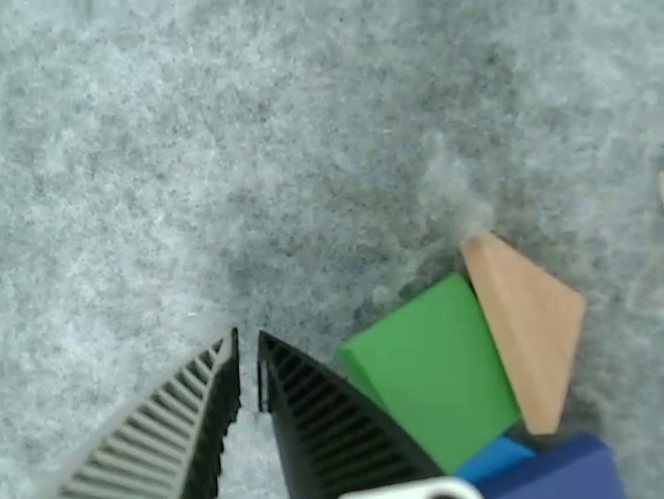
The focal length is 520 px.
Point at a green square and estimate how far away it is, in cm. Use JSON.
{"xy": [430, 372], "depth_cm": 11.1}
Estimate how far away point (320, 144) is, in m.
0.122
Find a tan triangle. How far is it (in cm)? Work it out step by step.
Location: (522, 322)
Endpoints: (495, 340), (584, 307)
Size in pixels = sqrt((584 - 495)^2 + (340 - 307)^2) = 95 px
Physical size ≈ 2.0 cm
Depth = focal length * physical size / size in pixels = 520 * 2.0 / 95 = 10.9 cm
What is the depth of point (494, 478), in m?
0.117
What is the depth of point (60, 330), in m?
0.127
